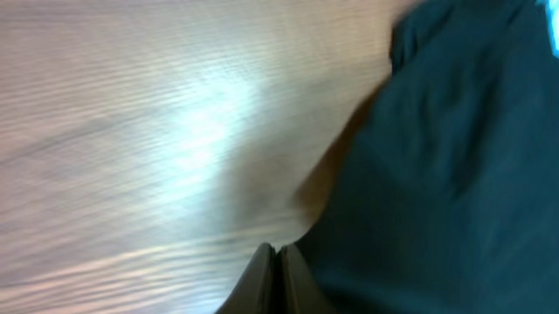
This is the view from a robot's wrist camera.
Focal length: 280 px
If you measured straight from the spot at (61,283) to the spot at (231,129) with a ruler, what would you get? Answer in metres. Reply in plain English.

The spot at (231,129) lies at a distance from the spot at (61,283) of about 0.197 meters.

How much distance separates the camera from the spot at (156,300)? Answer in metres. Reply in plain English.

The distance between the camera and the spot at (156,300) comes out to 0.252 meters.

Range to the spot at (231,129)? Answer in metres. Reply in plain English.

The distance from the camera to the spot at (231,129) is 0.248 meters.

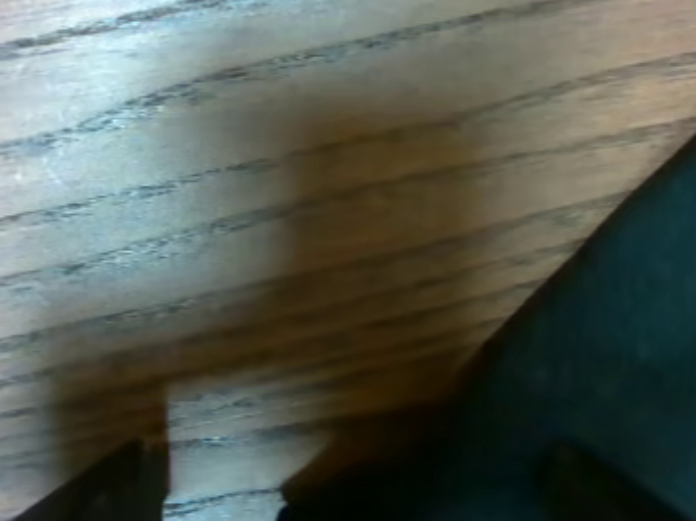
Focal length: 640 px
If you measured straight from the spot at (144,328) to the spot at (40,433) with a ruler, what would you get? Answer in metres. Reply in plain English.

The spot at (40,433) lies at a distance from the spot at (144,328) of about 0.023 meters.

How much distance separates the camera from the spot at (485,6)? Answer in metres. Reply in plain English.

The distance between the camera and the spot at (485,6) comes out to 0.088 meters.

Range to the spot at (144,328)? Answer in metres. Reply in plain English.

The distance from the camera to the spot at (144,328) is 0.094 meters.

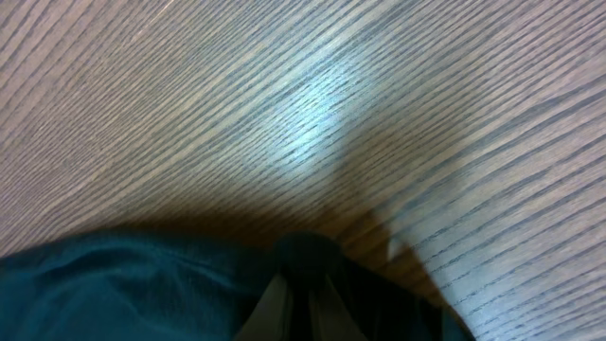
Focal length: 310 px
If you measured straight from the spot at (571,300) to the spot at (266,130) with a ruler, what would you get? Answer in metres. Reply in plain English.

The spot at (266,130) lies at a distance from the spot at (571,300) of about 0.196 meters.

How much distance separates the camera from the spot at (187,211)? Answer in metres. Reply in plain English.

The distance between the camera and the spot at (187,211) comes out to 0.208 meters.

Range to the spot at (266,130)? Answer in metres. Reply in plain English.

The distance from the camera to the spot at (266,130) is 0.188 meters.

